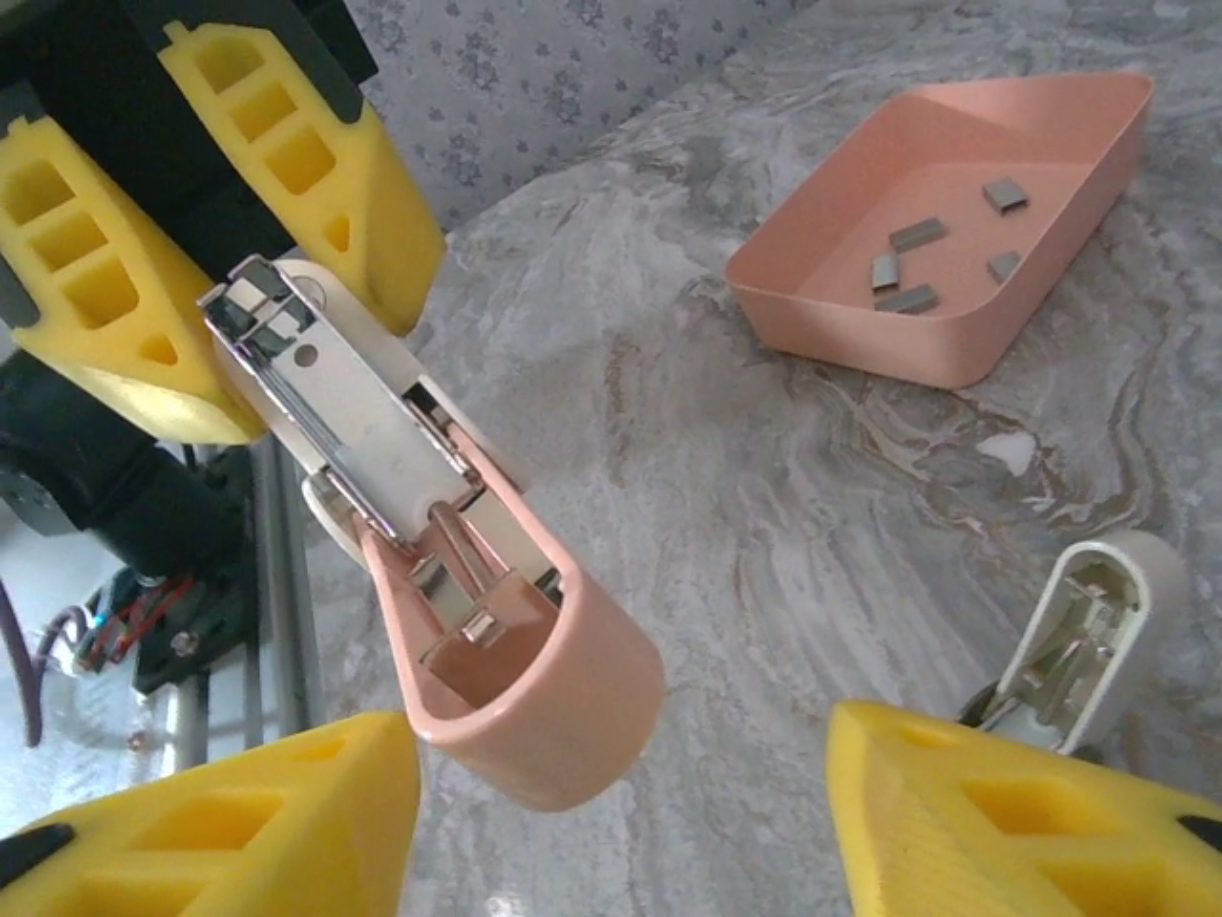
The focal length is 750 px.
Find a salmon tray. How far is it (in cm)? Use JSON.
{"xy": [862, 341], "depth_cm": 31.4}
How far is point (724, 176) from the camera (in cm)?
52.9
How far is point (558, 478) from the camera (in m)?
0.38
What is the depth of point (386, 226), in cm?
13.2
